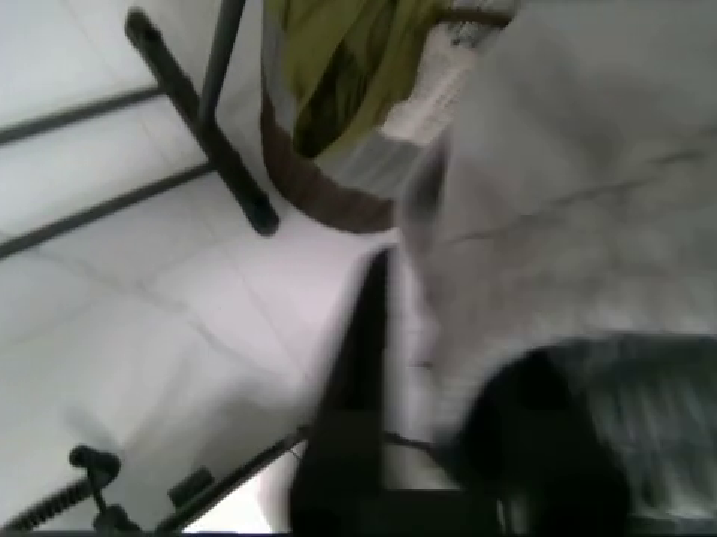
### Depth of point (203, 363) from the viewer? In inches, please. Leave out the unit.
28.4

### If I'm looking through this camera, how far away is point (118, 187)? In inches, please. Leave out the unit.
28.9

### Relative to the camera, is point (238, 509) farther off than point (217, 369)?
no

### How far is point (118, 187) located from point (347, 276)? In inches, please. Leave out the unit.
14.9

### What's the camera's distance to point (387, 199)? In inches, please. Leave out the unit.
28.6

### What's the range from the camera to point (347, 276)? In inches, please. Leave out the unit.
33.4

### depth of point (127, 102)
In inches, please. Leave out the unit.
30.2

